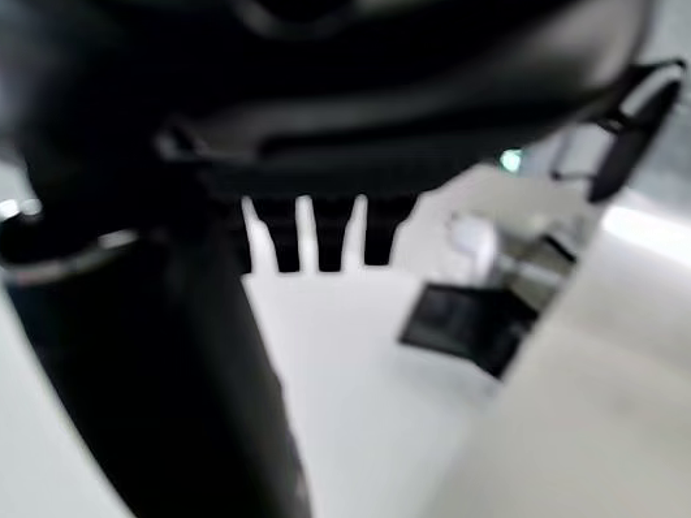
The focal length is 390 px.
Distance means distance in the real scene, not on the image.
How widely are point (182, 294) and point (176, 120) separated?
2.5 centimetres

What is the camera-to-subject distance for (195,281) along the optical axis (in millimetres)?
62

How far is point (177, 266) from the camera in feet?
0.193

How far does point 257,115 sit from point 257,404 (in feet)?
0.170

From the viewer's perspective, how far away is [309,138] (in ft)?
0.189

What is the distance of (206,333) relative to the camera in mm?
63

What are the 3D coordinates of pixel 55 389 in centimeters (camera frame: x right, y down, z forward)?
(-4.5, 2.0, 5.7)

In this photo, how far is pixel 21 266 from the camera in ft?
0.171

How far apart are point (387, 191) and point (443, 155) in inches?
0.62

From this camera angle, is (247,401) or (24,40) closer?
(24,40)

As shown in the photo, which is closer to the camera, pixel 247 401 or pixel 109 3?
pixel 109 3

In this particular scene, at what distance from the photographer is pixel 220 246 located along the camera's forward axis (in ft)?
0.225

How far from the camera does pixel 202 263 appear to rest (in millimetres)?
63

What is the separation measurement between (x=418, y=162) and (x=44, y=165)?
0.177 ft

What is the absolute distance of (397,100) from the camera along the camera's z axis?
54mm

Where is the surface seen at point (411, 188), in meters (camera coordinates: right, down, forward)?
(0.012, -0.013, 0.076)

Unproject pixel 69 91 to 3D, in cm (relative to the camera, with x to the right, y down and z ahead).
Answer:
(-3.4, -2.0, 4.8)

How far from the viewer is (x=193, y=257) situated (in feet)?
0.202

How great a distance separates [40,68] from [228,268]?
3.7cm
